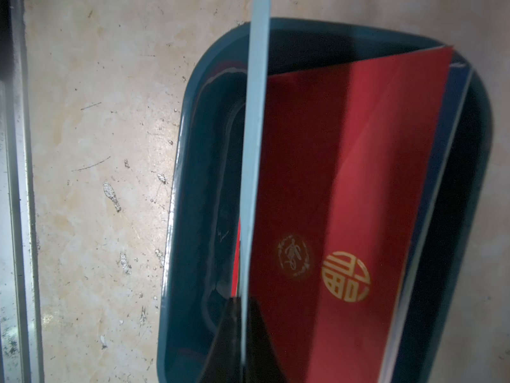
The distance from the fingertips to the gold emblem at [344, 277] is 6.1 centimetres.
